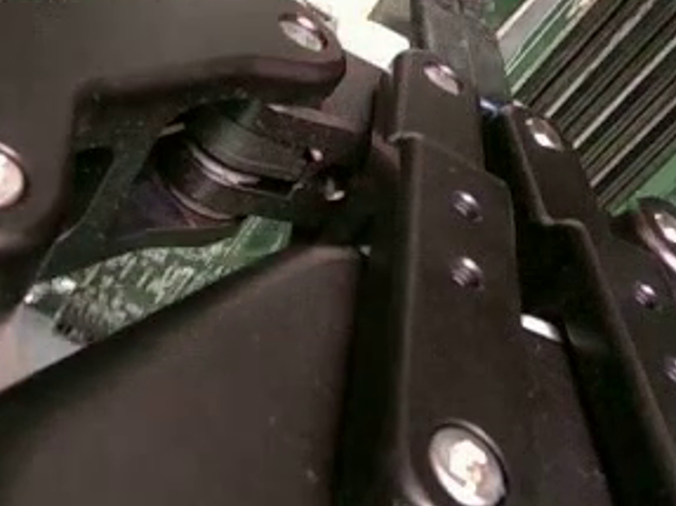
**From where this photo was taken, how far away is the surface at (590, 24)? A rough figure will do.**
roughly 0.18m

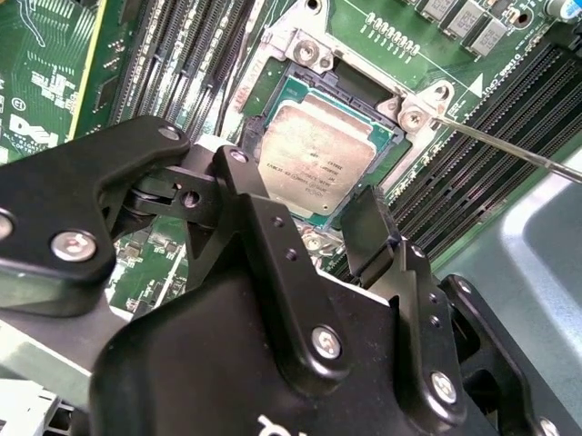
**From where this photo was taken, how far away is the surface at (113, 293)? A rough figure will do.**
roughly 0.20m

